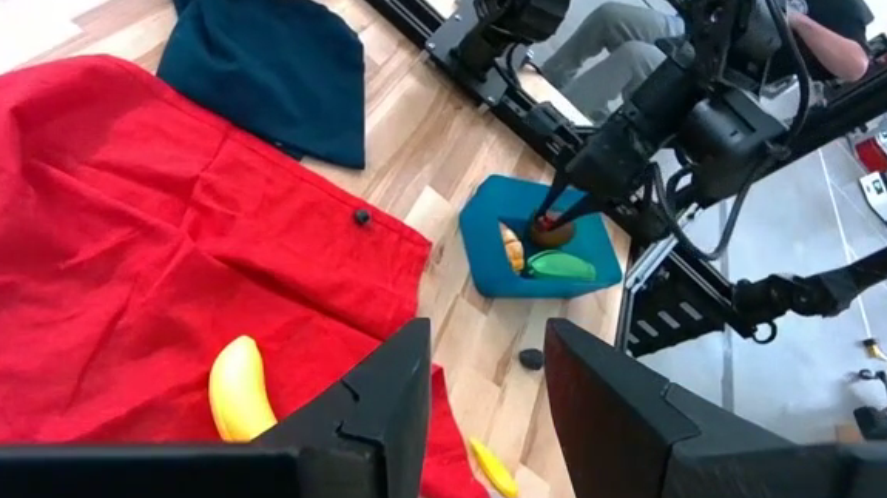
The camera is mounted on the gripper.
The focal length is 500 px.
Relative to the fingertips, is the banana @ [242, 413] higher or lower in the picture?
Lower
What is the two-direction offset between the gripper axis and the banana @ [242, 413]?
Left 15.3 centimeters, then down 16.2 centimeters
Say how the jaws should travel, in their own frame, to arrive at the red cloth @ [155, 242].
Left 23.3 centimeters, then down 6.2 centimeters, then forward 25.6 centimeters
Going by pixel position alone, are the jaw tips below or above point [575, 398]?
Above
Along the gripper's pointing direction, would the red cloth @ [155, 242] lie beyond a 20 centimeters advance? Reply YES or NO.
YES
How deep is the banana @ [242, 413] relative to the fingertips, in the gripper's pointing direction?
~18.6 centimeters
